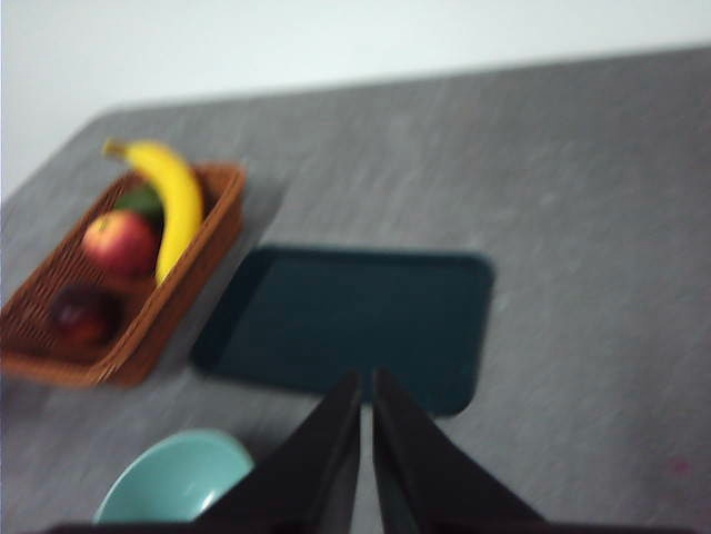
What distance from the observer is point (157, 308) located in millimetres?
451

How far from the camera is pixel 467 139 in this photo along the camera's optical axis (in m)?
0.589

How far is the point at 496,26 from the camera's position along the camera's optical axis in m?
0.635

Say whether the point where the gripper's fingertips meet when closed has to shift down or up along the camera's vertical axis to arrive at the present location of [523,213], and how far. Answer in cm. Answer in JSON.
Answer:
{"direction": "up", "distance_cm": 8.1}

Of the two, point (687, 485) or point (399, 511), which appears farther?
point (687, 485)

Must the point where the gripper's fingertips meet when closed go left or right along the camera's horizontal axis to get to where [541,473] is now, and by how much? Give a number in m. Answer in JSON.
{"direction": "right", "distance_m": 0.116}

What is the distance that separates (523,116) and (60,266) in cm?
54.7

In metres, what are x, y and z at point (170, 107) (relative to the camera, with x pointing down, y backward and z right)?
(-0.277, -0.882, -0.340)

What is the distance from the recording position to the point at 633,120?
0.531m

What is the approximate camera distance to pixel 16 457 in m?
0.461

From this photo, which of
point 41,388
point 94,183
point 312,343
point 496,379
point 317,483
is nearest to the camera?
point 317,483

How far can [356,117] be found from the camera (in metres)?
0.691

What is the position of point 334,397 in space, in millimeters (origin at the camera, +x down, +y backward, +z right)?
(28, -105, -6)

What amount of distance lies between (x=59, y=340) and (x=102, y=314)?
83 millimetres

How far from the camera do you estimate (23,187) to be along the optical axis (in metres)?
0.831

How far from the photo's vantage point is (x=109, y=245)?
0.530 m

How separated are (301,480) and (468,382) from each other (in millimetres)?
324

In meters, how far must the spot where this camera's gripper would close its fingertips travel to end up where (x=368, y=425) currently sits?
0.280

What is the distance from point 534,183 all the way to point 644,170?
0.325 feet

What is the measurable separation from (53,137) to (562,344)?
44.02 inches

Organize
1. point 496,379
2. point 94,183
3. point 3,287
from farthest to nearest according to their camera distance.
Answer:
point 94,183 → point 3,287 → point 496,379

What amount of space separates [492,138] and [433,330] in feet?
0.877

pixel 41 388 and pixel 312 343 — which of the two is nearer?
pixel 312 343

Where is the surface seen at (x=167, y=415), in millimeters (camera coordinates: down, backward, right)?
(133, -446, -175)

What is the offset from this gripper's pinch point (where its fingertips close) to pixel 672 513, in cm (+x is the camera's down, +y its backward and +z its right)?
(11.8, -17.4, 18.2)

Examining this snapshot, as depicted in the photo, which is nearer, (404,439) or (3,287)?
(404,439)

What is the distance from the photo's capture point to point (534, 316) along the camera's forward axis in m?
0.410
